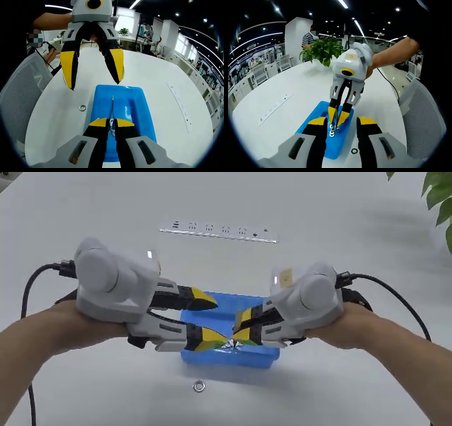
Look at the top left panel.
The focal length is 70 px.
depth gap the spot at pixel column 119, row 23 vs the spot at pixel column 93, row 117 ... 271 centimetres
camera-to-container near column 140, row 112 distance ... 17 centimetres
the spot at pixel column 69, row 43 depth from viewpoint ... 8 centimetres
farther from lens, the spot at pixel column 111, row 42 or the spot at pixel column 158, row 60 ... The spot at pixel column 158, row 60
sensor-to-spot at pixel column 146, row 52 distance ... 190 centimetres
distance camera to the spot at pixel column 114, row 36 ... 11 centimetres
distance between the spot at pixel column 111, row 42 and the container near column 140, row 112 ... 17 centimetres
